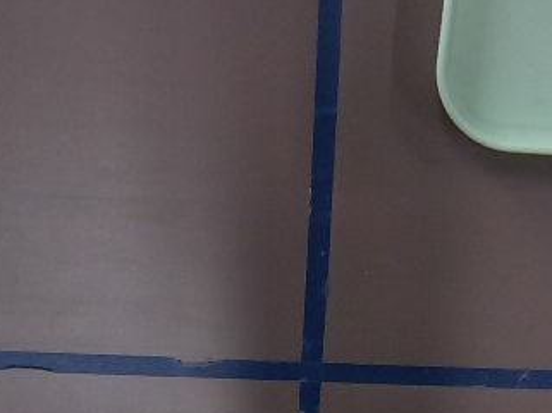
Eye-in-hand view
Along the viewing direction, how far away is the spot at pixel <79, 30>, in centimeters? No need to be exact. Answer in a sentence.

The camera is separated from the spot at pixel <79, 30> by 34 cm.

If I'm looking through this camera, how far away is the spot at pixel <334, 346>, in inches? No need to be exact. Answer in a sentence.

The distance between the lens and the spot at pixel <334, 346> is 14 in.

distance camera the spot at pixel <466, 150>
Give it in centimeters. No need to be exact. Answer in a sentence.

From where the picture was taken, the spot at pixel <466, 150> is about 35 cm away.

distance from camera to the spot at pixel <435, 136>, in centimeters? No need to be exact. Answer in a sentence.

The depth of the spot at pixel <435, 136> is 35 cm.

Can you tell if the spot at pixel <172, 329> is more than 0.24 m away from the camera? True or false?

True

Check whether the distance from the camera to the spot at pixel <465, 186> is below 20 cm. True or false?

False

